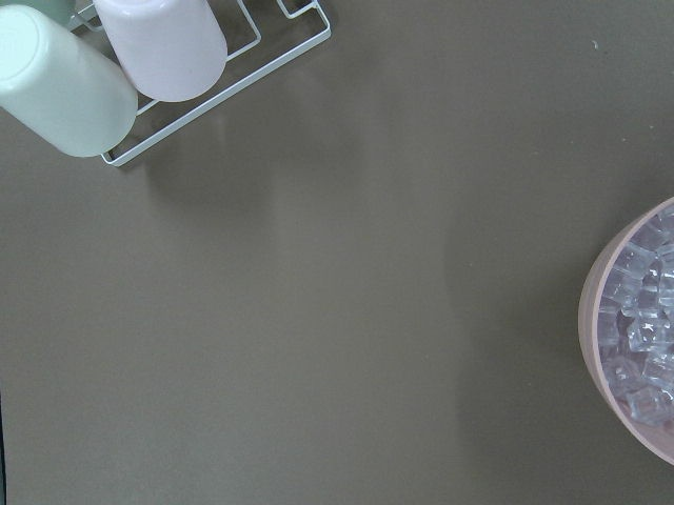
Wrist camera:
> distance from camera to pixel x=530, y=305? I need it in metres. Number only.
0.419
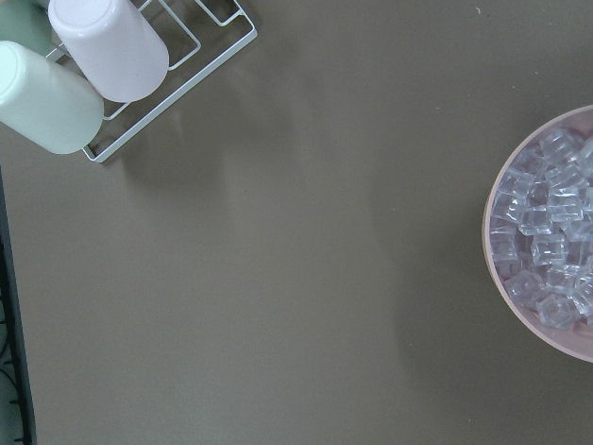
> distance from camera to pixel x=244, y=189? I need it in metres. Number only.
0.467
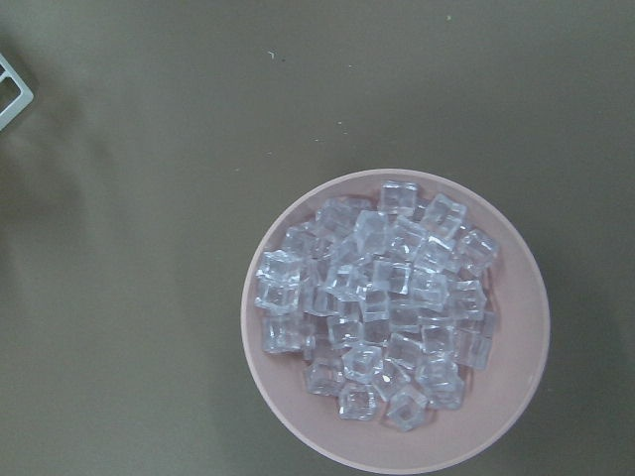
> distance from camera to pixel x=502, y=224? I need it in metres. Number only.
0.295
